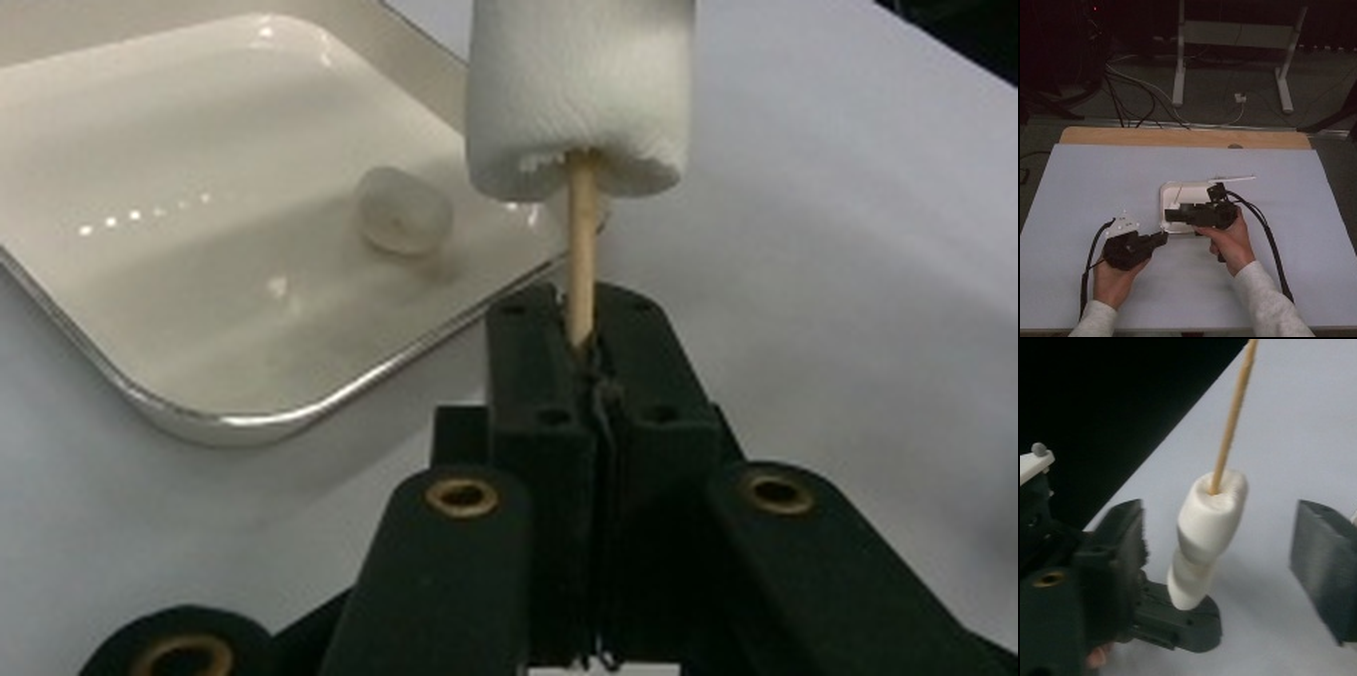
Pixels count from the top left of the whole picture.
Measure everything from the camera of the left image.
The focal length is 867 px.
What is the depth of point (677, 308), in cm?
25.1
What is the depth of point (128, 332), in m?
0.188
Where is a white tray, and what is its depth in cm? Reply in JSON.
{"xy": [1, 22], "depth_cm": 22.6}
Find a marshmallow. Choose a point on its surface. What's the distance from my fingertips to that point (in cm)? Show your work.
Where the fingertips would meet: pixel (558, 387), depth ≈ 11.4 cm
Marshmallow: pixel (582, 38), depth ≈ 10.1 cm
Forward = object depth − fingertip depth = 10.1 − 11.4 = -1.3 cm
Right of the fingertips ≈ 0.2 cm
Down from the fingertips ≈ -4.2 cm
Straight-line distance = √(forward² + right² + down²) = √((-1.3)² + 0.2² + (-4.2)²) = 4.4 cm
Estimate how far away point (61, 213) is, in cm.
20.5
